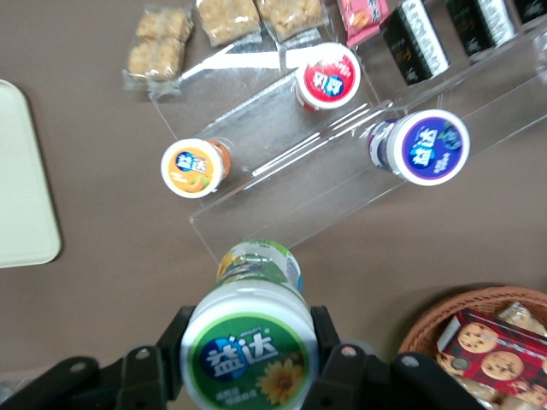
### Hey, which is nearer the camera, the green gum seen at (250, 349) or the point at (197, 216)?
the green gum seen at (250, 349)

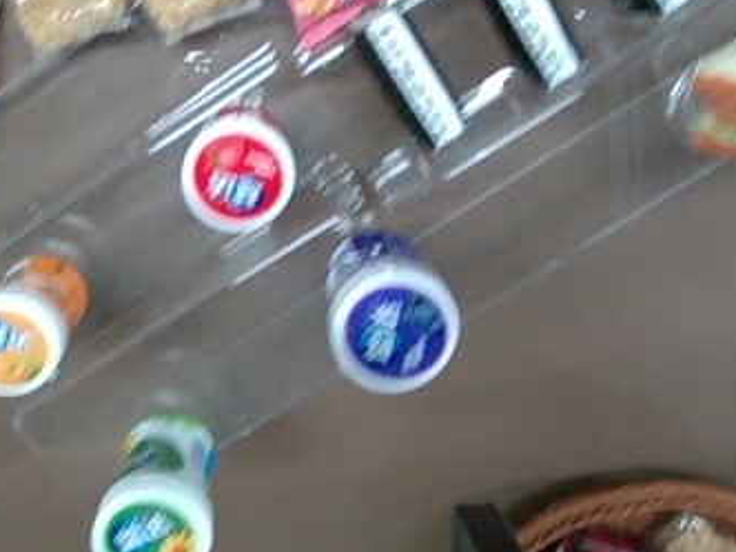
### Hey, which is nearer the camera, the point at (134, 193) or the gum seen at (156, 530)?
the gum seen at (156, 530)

